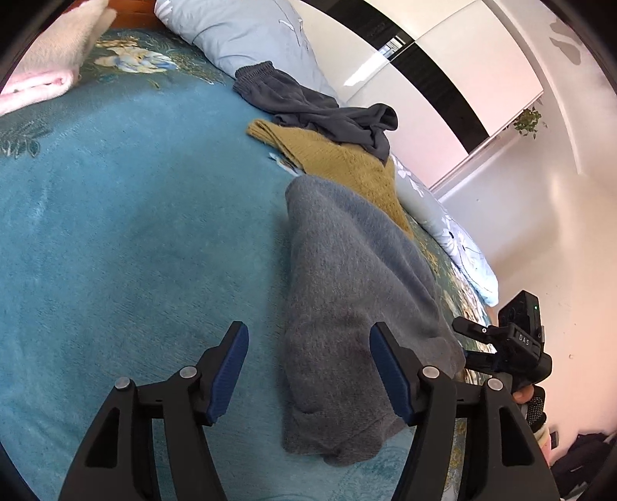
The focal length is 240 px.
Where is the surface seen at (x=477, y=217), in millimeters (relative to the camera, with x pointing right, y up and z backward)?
(2238, 616, -2485)

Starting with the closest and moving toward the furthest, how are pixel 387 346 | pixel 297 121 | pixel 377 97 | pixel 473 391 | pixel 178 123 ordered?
pixel 473 391, pixel 387 346, pixel 178 123, pixel 297 121, pixel 377 97

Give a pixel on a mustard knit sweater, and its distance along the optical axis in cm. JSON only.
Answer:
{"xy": [339, 162], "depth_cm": 34.9}

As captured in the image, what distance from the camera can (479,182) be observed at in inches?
103.76

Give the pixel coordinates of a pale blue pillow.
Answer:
[239,30]

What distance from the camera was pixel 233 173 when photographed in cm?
22.9

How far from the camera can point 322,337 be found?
123mm

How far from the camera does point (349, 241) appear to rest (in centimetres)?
16.9

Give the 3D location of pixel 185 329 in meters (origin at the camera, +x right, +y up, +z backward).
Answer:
(-0.068, -0.036, -0.116)

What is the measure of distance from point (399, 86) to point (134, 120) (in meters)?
1.823

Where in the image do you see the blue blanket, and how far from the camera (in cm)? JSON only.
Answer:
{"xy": [115, 231], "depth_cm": 11.1}

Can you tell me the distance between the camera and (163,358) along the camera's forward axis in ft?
0.320

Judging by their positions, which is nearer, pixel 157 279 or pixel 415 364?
pixel 415 364

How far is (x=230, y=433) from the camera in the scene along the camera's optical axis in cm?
9.6

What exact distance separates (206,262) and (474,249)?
1245 millimetres

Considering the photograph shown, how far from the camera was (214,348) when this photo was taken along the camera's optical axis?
8.8 cm

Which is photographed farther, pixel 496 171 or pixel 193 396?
pixel 496 171

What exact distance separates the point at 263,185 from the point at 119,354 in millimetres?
221

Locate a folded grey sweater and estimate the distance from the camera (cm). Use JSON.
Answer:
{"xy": [347, 269], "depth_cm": 15.3}

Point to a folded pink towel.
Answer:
(46, 62)

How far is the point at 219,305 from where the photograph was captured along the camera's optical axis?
140 mm

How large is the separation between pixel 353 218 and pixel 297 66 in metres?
0.669
